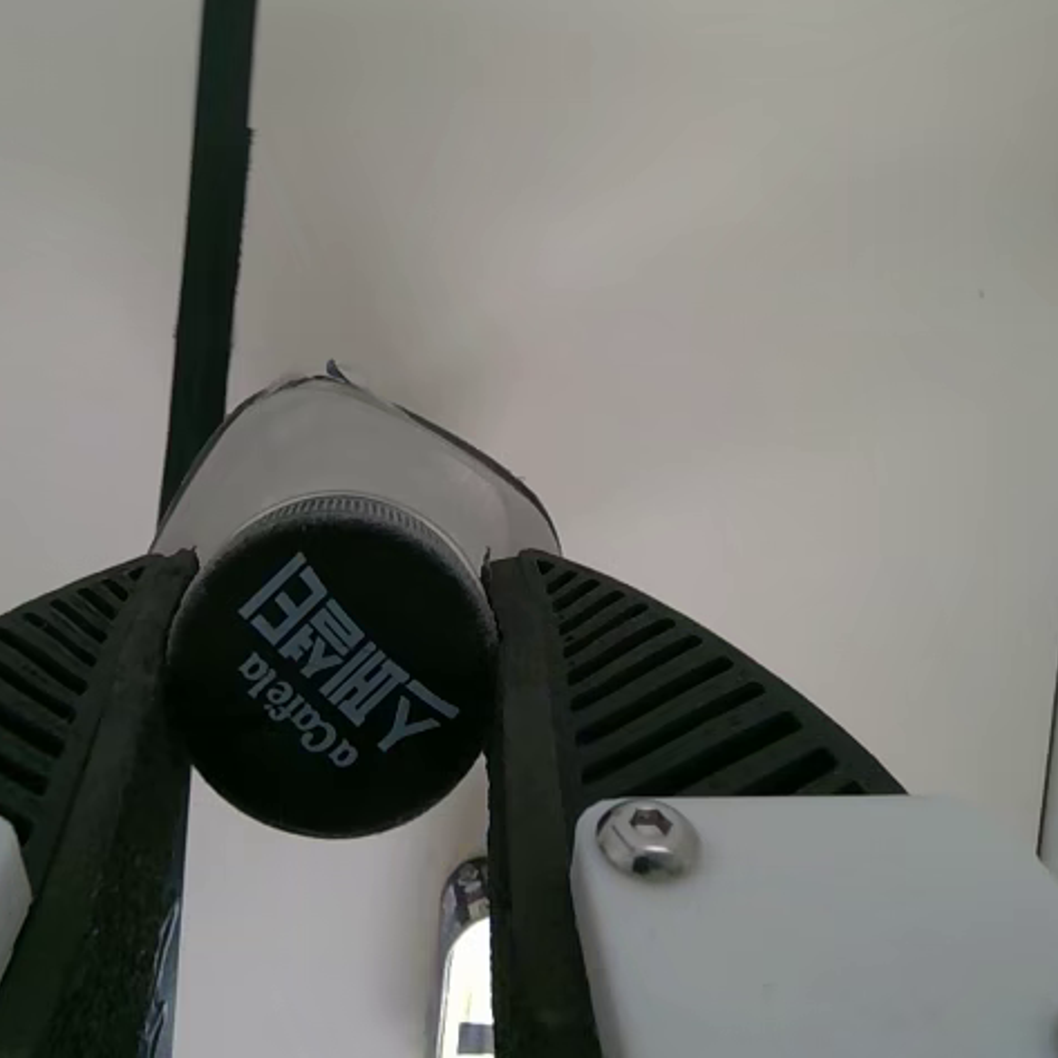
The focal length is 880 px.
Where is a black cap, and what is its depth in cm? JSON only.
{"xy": [332, 645], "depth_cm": 9.6}
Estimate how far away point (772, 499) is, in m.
0.303
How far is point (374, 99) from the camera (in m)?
0.292
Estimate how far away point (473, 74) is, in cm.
29.3
